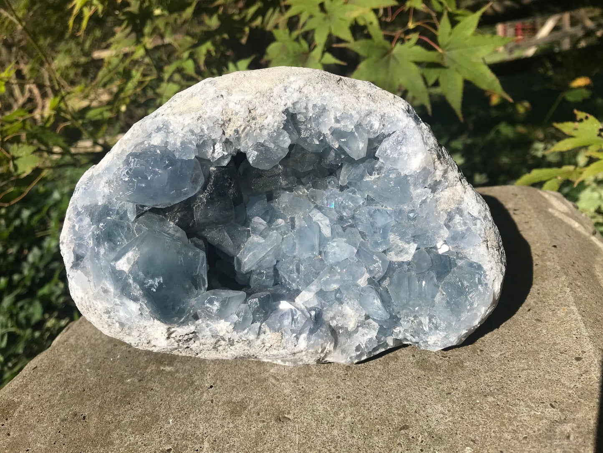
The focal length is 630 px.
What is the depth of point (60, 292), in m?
0.410
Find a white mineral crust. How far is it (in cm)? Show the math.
Location: (281, 227)
Edges: (67, 221), (498, 233)
Size in the image = √((498 - 67)² + (233 - 221)²) = 431 px
Physical size ≈ 17.5 cm
Depth = focal length · physical size / size in the image = 630 · 17.5 / 431 = 25.6 cm
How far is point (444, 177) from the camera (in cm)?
25.0
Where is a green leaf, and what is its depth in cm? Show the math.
Location: (470, 51)
Edges: (445, 13), (509, 100)
Size in the image = √((509 - 445)² + (100 - 13)²) = 108 px
Physical size ≈ 5.6 cm
Depth = focal length · physical size / size in the image = 630 · 5.6 / 108 = 32.7 cm
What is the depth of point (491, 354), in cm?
27.1
